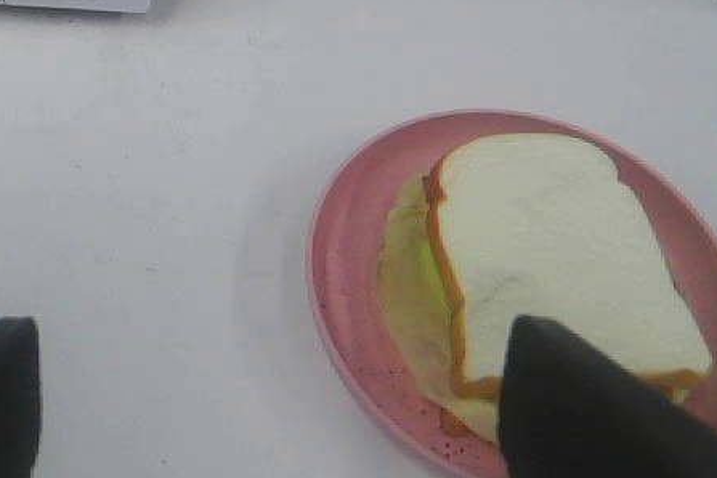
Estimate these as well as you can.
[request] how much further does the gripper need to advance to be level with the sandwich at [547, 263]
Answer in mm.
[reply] 226
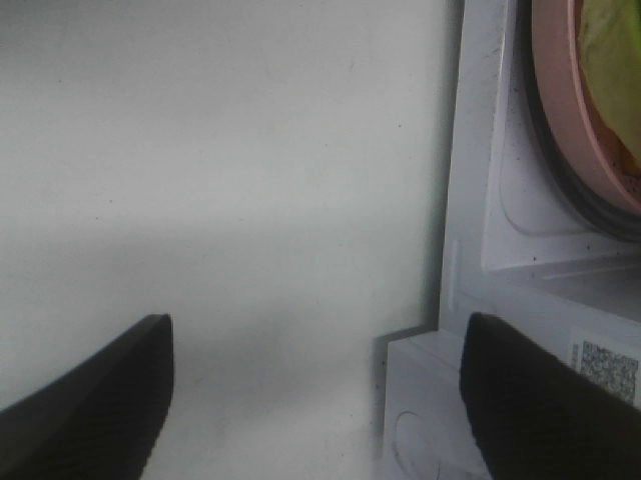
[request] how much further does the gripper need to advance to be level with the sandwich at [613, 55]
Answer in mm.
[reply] 146
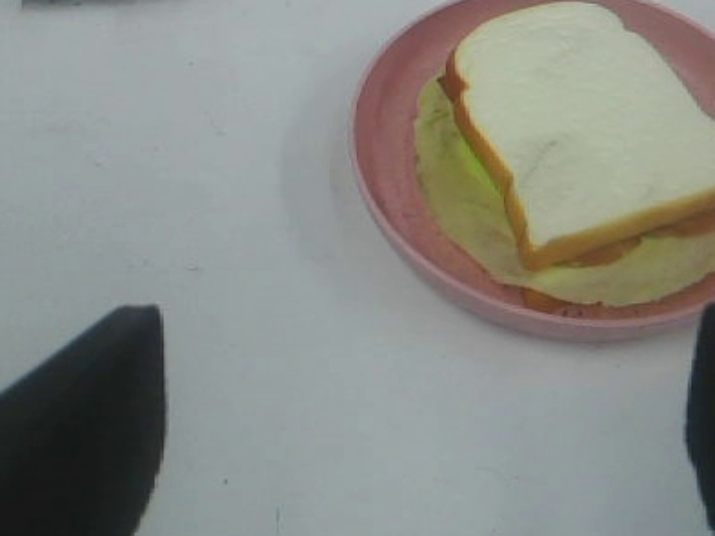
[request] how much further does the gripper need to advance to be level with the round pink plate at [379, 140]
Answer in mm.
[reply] 317
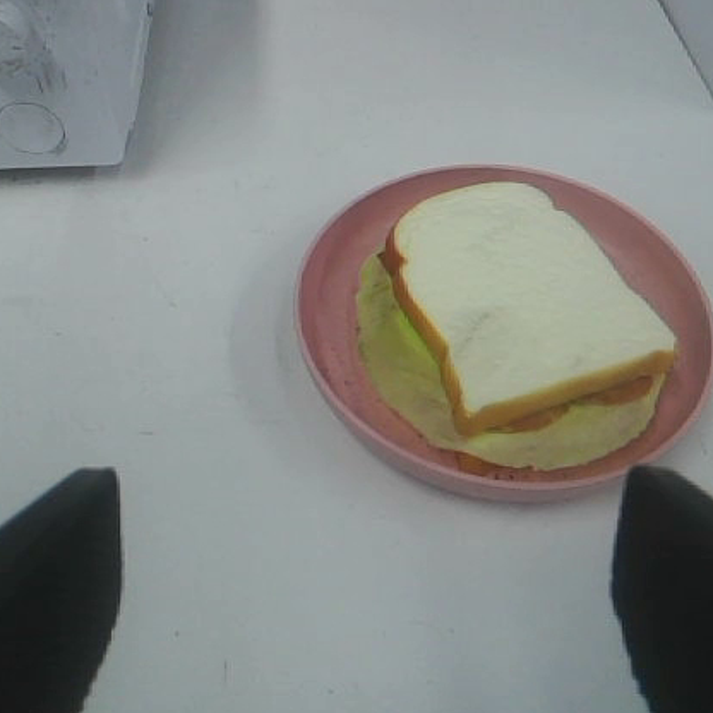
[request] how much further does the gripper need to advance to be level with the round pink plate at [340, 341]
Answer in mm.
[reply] 302
